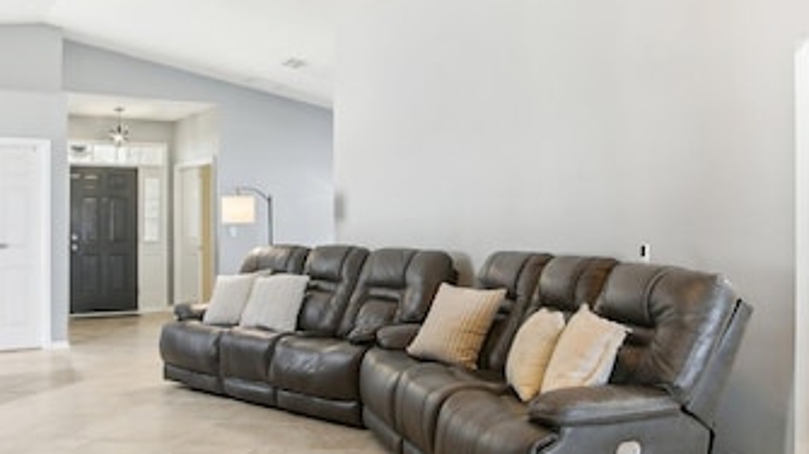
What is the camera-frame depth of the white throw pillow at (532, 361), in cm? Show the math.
Edges: (553, 309), (518, 398)
Real size parallel to the image plane ≈ 39.8 cm
Size in pixels = sqrt((553 - 518)^2 + (398 - 309)^2) = 96 px
Focal length ≈ 770 px
Distance = focal length * real size / size in pixels = 770 * 39.8 / 96 = 319.2 cm
